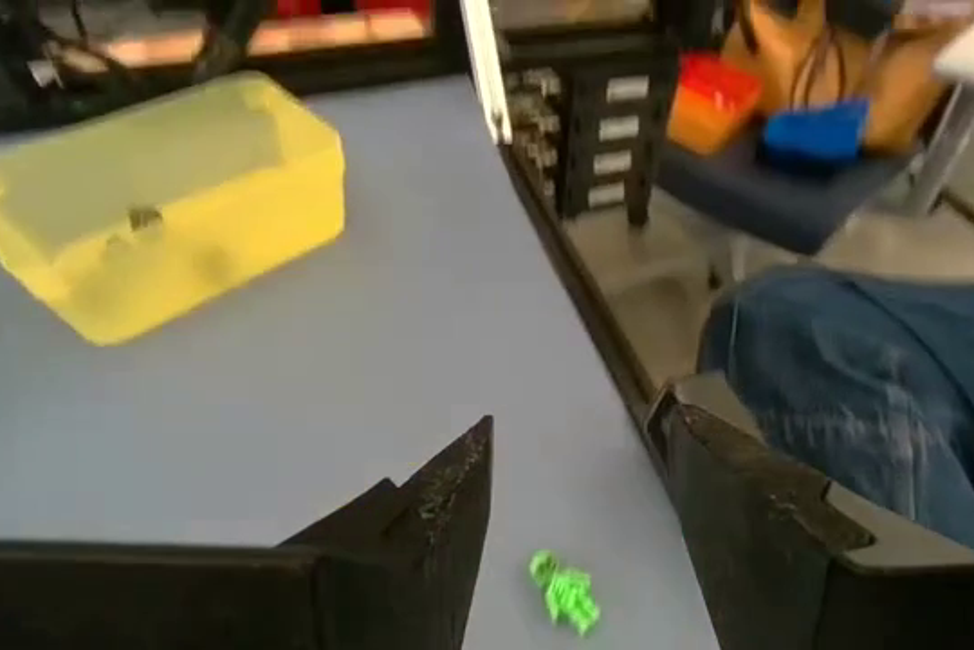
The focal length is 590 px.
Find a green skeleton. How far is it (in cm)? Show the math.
Pixel: (567, 584)
Edge pixels: (545, 601), (591, 580)
Span in pixels = √((591 − 545)² + (601 − 580)²) = 51 px
Actual span ≈ 2.1 cm
Distance = focal length × actual span / span in pixels = 590 × 2.1 / 51 = 24.3 cm
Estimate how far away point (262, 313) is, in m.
0.347
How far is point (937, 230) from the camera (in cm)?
140.1
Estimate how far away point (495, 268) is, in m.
0.377
